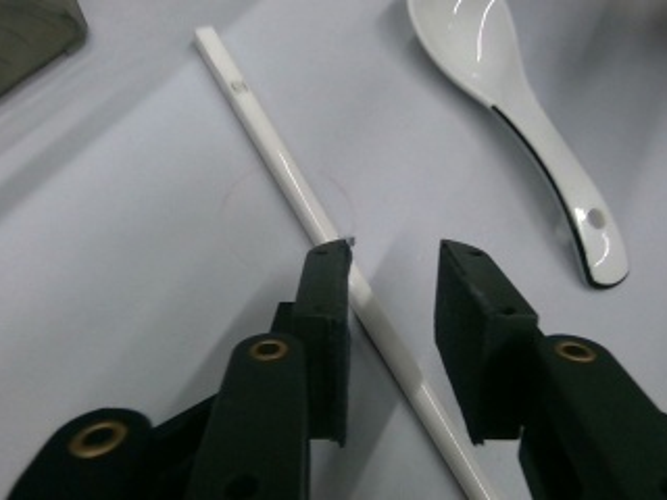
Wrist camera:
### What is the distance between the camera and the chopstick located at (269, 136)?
14.9 centimeters

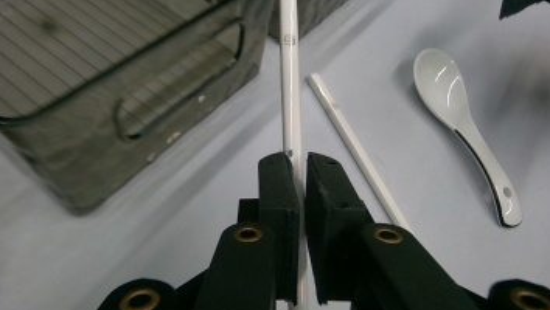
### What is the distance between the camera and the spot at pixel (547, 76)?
30.3 centimeters

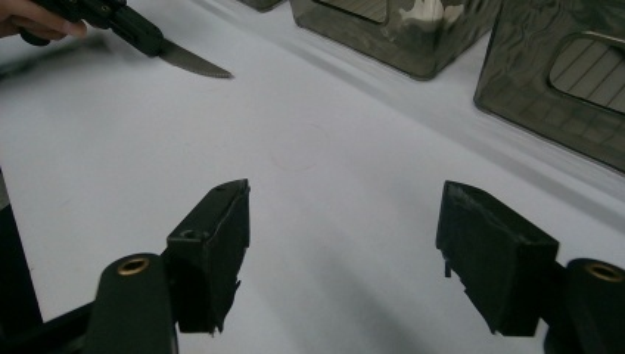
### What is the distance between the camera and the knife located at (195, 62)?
28.8 centimeters

